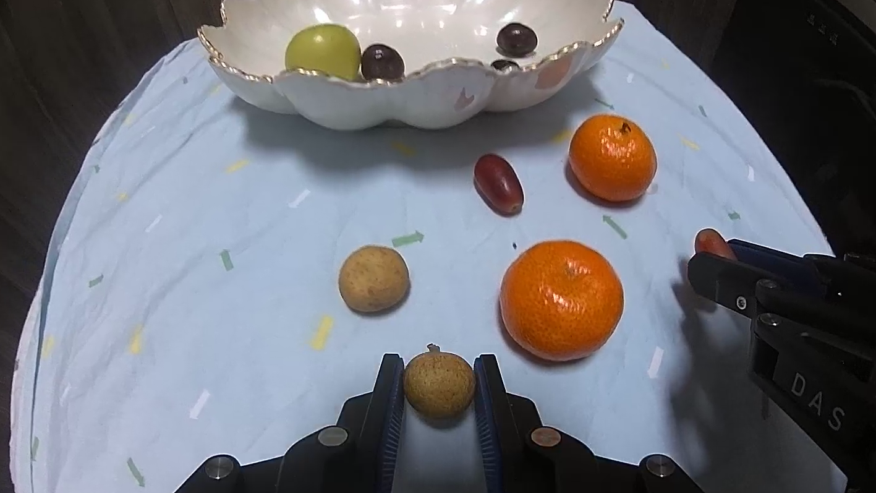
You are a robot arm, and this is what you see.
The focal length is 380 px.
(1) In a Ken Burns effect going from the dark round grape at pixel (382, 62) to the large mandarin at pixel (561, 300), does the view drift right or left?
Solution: right
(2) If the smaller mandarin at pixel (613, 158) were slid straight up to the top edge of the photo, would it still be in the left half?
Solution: no
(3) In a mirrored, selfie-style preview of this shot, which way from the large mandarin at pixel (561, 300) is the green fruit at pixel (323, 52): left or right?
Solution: right
